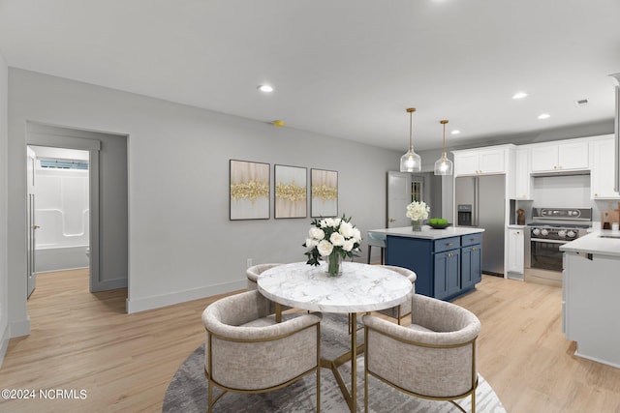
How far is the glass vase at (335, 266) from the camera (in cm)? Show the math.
Edges: (334, 252), (333, 276)
True size ≈ 17.6 cm
Size in the image = √((334 - 333)² + (276 - 252)²) = 24 px
Focal length ≈ 310 px
Depth = focal length · true size / size in the image = 310 · 17.6 / 24 = 227.3 cm
